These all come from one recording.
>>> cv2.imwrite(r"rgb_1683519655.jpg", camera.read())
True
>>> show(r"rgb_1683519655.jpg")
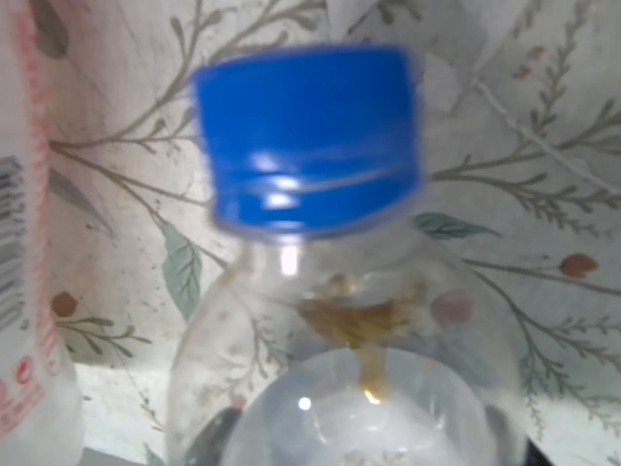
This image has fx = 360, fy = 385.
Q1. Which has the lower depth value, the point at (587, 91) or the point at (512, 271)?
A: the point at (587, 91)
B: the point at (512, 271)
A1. A

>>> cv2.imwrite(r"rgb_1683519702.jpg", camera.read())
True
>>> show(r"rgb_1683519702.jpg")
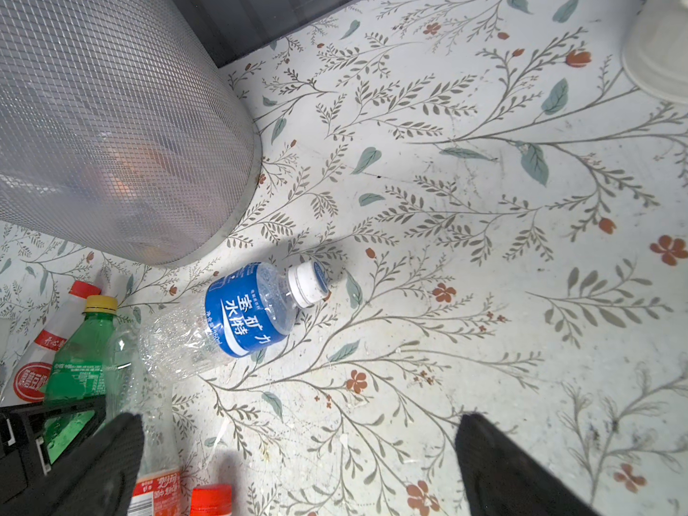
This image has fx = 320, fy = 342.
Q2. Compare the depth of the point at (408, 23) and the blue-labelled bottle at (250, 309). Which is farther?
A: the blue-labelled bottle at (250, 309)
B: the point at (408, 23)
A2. B

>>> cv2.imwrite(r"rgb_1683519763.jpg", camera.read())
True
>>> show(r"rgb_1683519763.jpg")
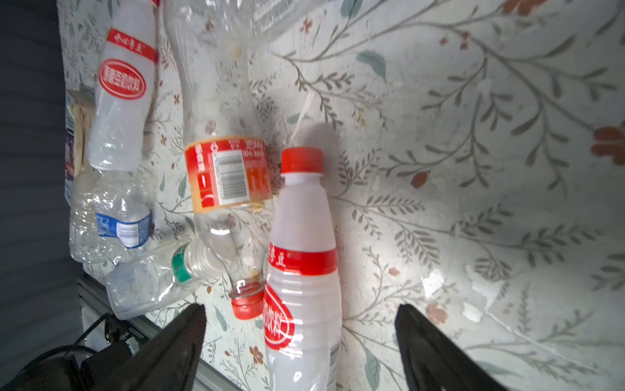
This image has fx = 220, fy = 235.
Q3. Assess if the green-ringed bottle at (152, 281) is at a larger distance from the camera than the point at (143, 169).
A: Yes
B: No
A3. B

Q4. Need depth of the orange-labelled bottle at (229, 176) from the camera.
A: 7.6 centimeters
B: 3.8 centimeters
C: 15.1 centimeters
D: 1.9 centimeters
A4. C

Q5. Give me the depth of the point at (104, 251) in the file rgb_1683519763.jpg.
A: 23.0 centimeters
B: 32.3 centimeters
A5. B

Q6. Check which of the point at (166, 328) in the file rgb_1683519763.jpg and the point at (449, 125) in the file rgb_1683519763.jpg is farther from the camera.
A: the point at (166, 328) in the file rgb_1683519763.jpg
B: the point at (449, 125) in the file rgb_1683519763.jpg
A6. B

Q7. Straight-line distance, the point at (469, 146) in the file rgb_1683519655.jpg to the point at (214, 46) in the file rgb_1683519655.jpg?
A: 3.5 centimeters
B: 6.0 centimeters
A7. B

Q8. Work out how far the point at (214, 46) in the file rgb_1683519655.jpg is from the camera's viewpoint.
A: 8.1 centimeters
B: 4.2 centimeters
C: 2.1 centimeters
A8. A

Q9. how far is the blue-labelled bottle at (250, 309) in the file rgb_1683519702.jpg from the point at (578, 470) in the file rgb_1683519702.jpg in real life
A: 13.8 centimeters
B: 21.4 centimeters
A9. B

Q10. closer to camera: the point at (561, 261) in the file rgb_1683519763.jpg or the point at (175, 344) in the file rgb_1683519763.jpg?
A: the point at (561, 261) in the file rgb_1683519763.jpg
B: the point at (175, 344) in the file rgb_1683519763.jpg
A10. B

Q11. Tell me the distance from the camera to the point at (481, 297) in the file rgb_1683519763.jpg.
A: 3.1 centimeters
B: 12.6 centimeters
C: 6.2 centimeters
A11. B

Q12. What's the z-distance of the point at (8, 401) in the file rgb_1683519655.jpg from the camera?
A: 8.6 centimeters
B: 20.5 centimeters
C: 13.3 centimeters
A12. A

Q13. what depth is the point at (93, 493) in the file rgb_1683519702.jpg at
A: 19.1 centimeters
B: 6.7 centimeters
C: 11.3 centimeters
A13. B

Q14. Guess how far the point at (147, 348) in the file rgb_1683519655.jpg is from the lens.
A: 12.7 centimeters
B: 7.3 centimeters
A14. A

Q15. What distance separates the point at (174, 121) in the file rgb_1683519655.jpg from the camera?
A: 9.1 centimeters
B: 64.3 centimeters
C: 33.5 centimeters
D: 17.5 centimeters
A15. A

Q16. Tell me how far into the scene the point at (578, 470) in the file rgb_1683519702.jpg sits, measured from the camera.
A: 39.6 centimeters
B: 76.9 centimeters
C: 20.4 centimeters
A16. C

